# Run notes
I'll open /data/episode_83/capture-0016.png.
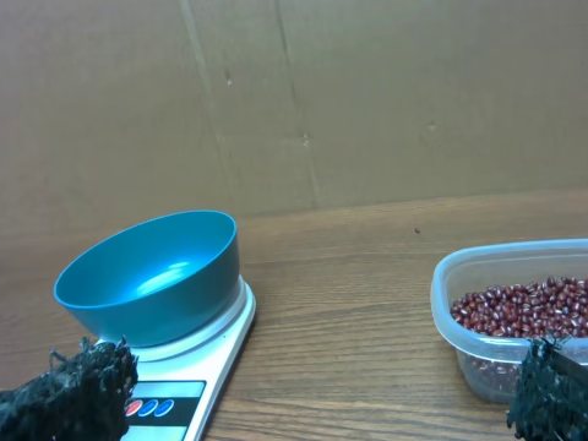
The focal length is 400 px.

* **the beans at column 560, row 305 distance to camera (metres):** 0.28
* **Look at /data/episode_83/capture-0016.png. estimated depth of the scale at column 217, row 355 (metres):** 0.36
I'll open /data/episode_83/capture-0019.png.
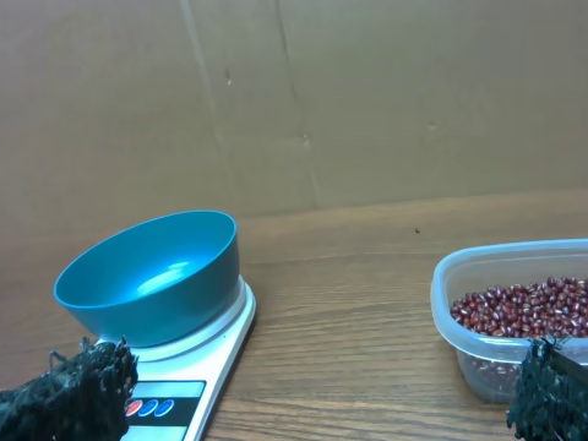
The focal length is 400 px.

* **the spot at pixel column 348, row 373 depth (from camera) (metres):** 0.33
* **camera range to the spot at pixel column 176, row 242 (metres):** 0.46
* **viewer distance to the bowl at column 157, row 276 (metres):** 0.46
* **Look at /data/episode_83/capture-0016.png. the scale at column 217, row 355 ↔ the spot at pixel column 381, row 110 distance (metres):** 0.39
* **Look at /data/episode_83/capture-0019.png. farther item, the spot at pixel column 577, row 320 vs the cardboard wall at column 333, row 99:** cardboard wall at column 333, row 99
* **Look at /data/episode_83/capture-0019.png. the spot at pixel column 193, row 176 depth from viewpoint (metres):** 0.68
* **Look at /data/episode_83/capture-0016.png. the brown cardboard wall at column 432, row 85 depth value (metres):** 0.53
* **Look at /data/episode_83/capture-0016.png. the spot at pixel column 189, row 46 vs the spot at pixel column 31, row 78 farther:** spot at pixel column 31, row 78
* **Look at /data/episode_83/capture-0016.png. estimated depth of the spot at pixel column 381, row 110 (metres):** 0.56
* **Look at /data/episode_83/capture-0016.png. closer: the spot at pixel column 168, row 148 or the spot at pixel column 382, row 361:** spot at pixel column 382, row 361
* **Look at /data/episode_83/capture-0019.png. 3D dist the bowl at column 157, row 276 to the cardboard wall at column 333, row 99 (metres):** 0.33
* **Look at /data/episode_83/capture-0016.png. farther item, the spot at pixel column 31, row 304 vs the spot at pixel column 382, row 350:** spot at pixel column 31, row 304
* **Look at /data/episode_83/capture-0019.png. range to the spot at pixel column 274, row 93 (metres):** 0.59
